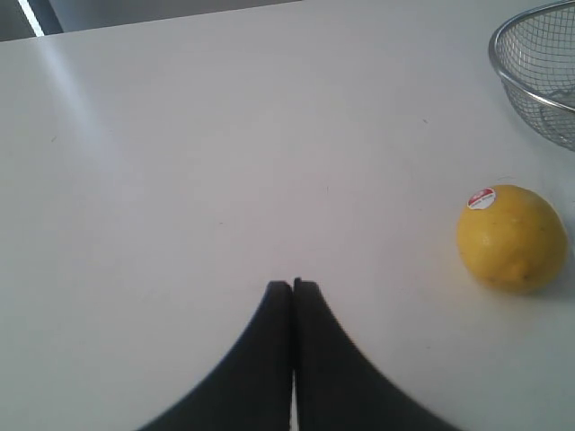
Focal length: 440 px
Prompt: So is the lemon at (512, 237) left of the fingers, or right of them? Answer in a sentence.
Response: Relative to the gripper, the lemon at (512, 237) is on the right.

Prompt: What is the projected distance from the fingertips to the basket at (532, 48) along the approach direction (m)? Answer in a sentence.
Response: The along-axis distance from the fingertips to the basket at (532, 48) works out to 0.331 m.

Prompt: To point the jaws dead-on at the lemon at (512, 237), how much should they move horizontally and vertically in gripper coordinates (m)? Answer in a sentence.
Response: Aligning the claw with the lemon at (512, 237) in the gripper's own frame takes 0.121 m right and 0.034 m down.

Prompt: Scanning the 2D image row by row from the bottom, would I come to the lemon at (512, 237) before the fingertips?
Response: No.

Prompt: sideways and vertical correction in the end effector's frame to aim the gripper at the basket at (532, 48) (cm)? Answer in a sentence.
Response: To center the basket at (532, 48) on the tool axis, the gripper moves 22.4 cm right and 5.4 cm up.

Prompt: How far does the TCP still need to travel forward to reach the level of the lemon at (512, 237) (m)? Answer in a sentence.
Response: Moving straight along its axis, the tool tip reaches the level of the lemon at (512, 237) after 0.117 m.

